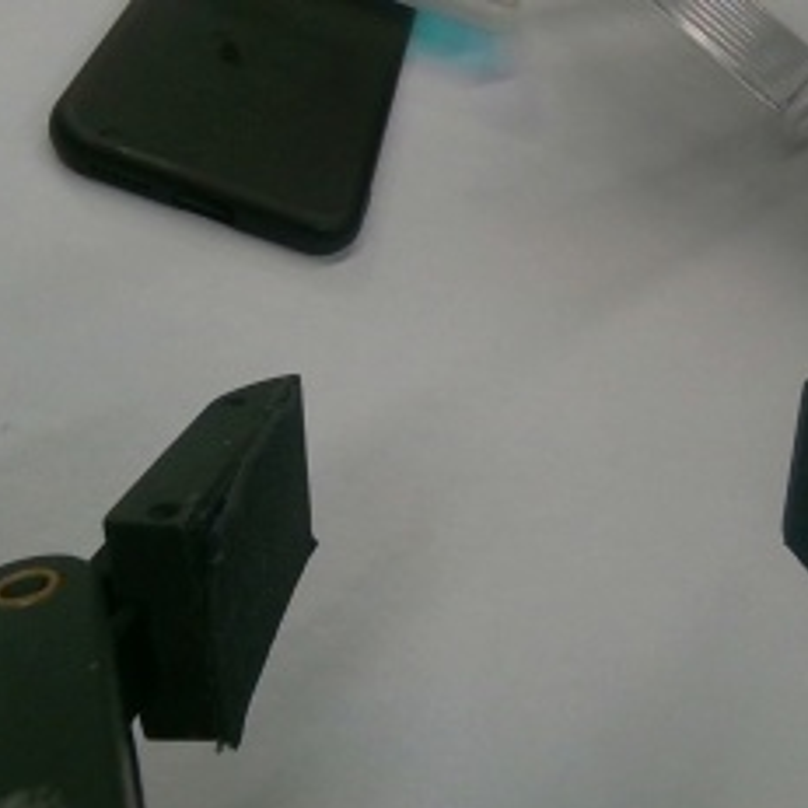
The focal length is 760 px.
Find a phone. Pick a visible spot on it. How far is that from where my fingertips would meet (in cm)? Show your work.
Where the fingertips would meet: pixel (539, 433), depth: about 11.2 cm
Phone: pixel (222, 110), depth: about 20.1 cm
Ahead = object depth - fingertip depth = 20.1 - 11.2 = 8.9 cm
Right of the fingertips: about -7.6 cm
Down from the fingertips: about -8.4 cm
Straight-line distance = sqrt(ahead^2 + right^2 + down^2) = sqrt(8.9^2 + (-7.6)^2 + (-8.4)^2) = 14.4 cm
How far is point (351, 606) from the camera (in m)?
0.155
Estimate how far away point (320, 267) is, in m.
0.198
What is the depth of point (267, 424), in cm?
8.5
